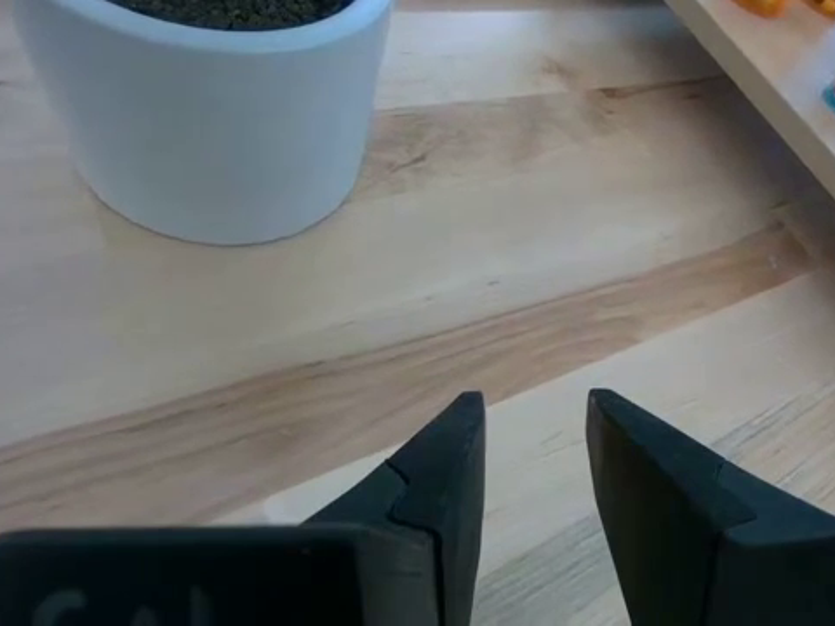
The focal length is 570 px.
[INFO] the white plant pot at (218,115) lateral offset from jaws: left by 73 mm
[INFO] the white plant pot along-axis offset from the jaw tips: 44 mm
[INFO] hand-cam up/down offset from the tool axis to the white plant pot: up by 55 mm
